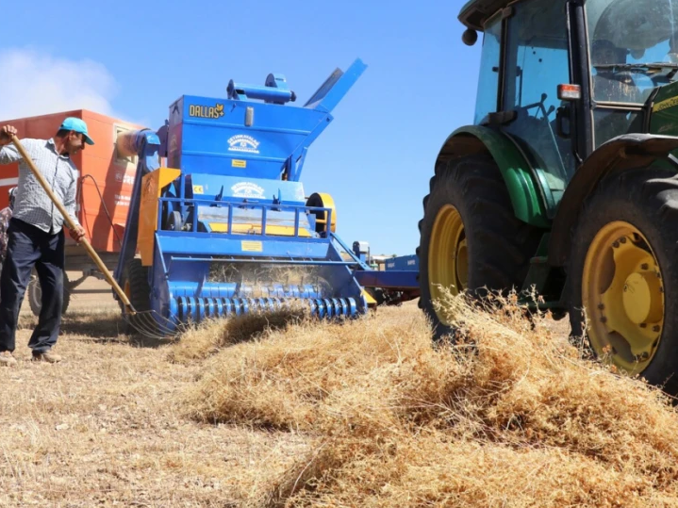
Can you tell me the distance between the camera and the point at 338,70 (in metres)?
10.6

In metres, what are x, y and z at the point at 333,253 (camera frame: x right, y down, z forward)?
(-0.06, -0.01, 8.78)

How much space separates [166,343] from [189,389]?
331 cm

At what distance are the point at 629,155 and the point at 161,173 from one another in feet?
19.4

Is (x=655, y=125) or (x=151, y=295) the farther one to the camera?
(x=151, y=295)

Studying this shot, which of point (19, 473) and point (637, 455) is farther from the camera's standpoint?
point (19, 473)

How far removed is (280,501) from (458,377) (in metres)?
0.62

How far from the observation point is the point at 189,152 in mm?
9422

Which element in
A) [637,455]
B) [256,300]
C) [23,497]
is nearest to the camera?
[637,455]

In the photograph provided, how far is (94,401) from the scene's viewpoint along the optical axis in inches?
171

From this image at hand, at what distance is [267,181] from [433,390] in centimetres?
724

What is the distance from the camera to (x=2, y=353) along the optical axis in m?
5.90

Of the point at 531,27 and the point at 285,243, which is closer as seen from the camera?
the point at 531,27

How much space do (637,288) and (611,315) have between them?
0.22 metres

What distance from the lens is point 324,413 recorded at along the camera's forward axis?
7.97 ft

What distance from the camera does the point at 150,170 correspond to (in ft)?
33.1

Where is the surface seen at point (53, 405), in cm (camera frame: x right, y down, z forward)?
(-141, 75, 422)

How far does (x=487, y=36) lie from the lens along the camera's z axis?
5706mm

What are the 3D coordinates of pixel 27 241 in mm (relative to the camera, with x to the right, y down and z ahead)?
(-2206, -87, 6043)

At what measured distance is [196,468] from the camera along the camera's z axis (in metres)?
2.96

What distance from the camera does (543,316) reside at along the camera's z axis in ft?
9.99

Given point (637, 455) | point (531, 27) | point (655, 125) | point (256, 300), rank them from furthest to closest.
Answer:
point (256, 300) → point (531, 27) → point (655, 125) → point (637, 455)

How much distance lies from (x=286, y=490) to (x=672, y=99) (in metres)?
3.01
